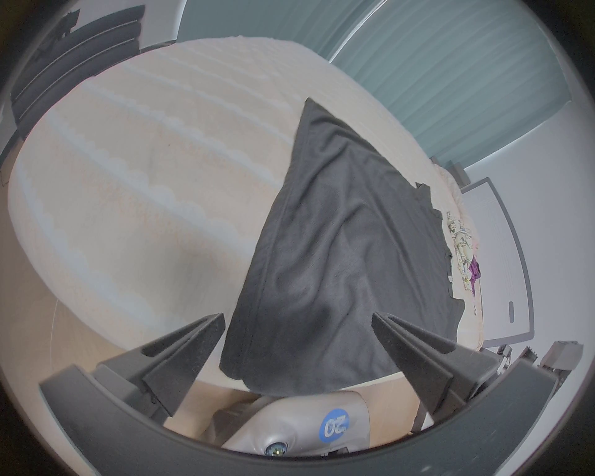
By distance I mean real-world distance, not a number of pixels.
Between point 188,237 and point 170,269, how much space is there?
0.03 m

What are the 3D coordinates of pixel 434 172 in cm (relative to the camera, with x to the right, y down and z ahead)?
(99.3, -47.3, 89.2)

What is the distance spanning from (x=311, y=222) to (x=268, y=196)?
49 mm

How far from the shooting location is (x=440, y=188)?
0.79m

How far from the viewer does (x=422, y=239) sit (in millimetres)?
308

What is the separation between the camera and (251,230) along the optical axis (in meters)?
0.13

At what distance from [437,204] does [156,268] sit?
871 millimetres

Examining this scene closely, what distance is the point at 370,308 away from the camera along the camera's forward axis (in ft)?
0.53

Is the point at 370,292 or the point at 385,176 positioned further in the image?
the point at 385,176

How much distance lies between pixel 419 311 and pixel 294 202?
27.3 centimetres

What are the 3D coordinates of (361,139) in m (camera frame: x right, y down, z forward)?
(0.139, -0.211, 0.299)

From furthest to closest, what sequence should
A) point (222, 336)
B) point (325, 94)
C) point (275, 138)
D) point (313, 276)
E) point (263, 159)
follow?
1. point (325, 94)
2. point (275, 138)
3. point (263, 159)
4. point (313, 276)
5. point (222, 336)

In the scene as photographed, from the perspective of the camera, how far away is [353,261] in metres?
0.17

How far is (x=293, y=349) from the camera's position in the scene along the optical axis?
0.367 ft

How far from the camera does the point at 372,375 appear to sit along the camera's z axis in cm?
14.0

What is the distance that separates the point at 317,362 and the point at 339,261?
9.7cm

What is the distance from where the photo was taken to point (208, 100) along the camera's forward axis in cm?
15.4

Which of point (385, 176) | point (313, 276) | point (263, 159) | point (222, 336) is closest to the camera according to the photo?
point (222, 336)

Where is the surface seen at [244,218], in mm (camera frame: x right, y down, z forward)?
(-44, -17, 132)

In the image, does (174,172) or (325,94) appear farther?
(325,94)

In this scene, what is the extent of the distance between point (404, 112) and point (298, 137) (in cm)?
165.0

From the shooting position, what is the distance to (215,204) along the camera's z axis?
0.12 m

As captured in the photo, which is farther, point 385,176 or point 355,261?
point 385,176
